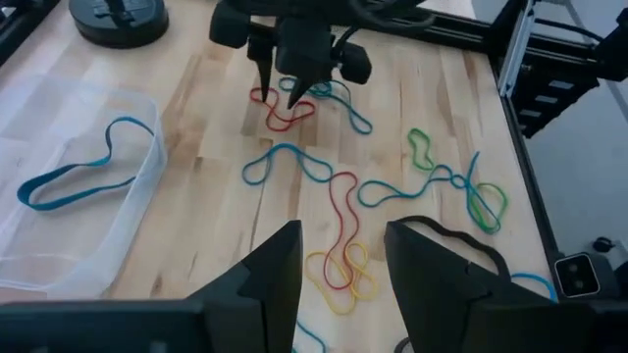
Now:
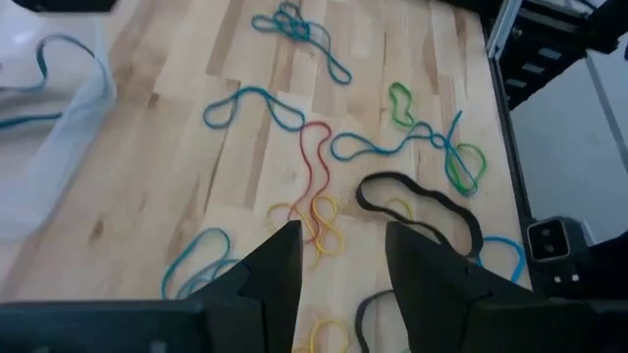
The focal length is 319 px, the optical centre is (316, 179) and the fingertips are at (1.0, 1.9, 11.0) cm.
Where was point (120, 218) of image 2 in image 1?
[176, 273]
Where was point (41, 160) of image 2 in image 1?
[117, 221]
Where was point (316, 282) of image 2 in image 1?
[353, 326]
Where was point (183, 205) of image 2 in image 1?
[229, 258]
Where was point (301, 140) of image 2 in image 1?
[331, 190]
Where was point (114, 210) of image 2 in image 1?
[170, 266]
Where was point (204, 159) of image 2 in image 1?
[245, 214]
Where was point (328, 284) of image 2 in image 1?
[364, 329]
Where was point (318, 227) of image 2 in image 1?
[352, 274]
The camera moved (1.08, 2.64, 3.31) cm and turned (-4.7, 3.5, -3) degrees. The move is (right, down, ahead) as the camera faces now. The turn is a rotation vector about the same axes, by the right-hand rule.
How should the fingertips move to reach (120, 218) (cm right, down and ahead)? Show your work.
In image 1: (176, 273)
Lens distortion: small
Corrected for the turn = (176, 273) rotated by (4.7, -3.5, 3) degrees = (151, 240)
Shift in x = 151 - 120 = 31 px
Pixels from centre = 151 - 316 = -165 px
Depth = (focal length * move right - pixels from centre * move ahead) / shift = (319 * 1.08 - (-165) * 3.31) / 31 = (344.52 - (-546.15)) / 31 = 890.67 / 31 = 28.7 cm
Right of the camera: about -17.9 cm
Down from the camera: about 3.5 cm
Offset = (right, down, depth) - fingertips = (-17.9, 3.5, 28.7) - (1.0, 1.9, 11.0) = (-18.9, 1.6, 17.7) cm
Would the fingertips close on that exact spot? no
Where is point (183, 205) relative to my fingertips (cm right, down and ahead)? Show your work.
In image 1: (229, 258)
Lens distortion: small
Corrected for the turn = (229, 258) rotated by (4.7, -3.5, 3) degrees = (206, 227)
Shift in x = 206 - 183 = 23 px
Pixels from centre = 206 - 316 = -110 px
Depth = (focal length * move right - pixels from centre * move ahead) / shift = (319 * 1.08 - (-110) * 3.31) / 23 = (344.52 - (-364.1)) / 23 = 708.62 / 23 = 30.8 cm
Right of the camera: about -13.0 cm
Down from the camera: about 2.5 cm
Offset = (right, down, depth) - fingertips = (-13.0, 2.5, 30.8) - (1.0, 1.9, 11.0) = (-14.0, 0.6, 19.8) cm
Would the fingertips close on that exact spot? no
